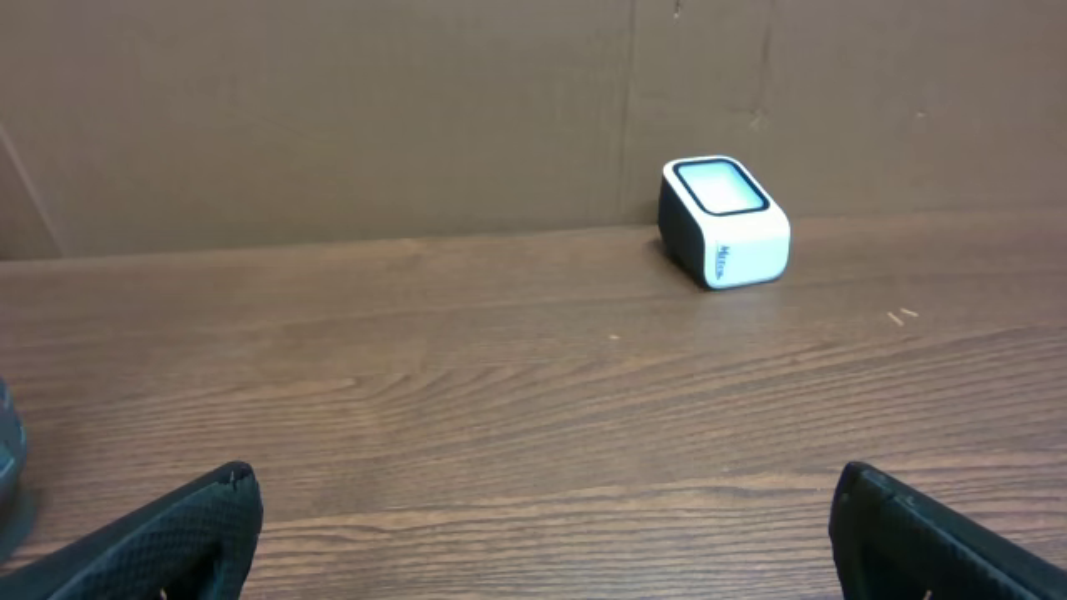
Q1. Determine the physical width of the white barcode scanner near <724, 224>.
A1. Best guess: 121 millimetres.

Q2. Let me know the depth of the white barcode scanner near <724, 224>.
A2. Looks like 480 millimetres.

